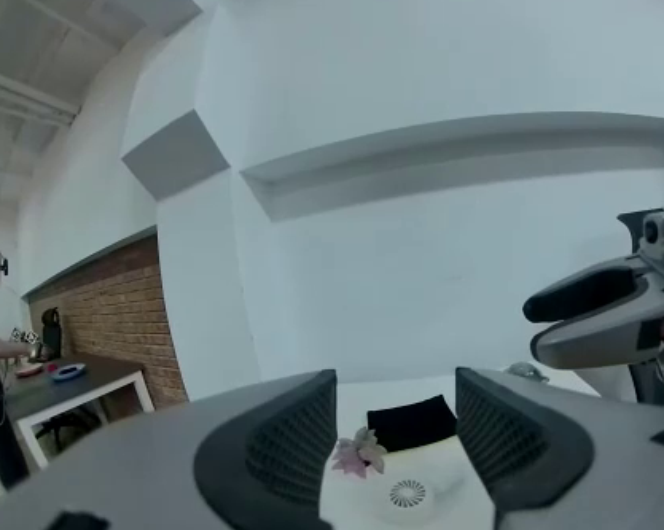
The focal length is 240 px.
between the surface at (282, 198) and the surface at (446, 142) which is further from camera The surface at (282, 198) is more distant.
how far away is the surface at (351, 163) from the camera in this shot 79.0 centimeters or so.
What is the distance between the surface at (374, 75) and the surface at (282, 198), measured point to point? 52.5 centimeters or so.
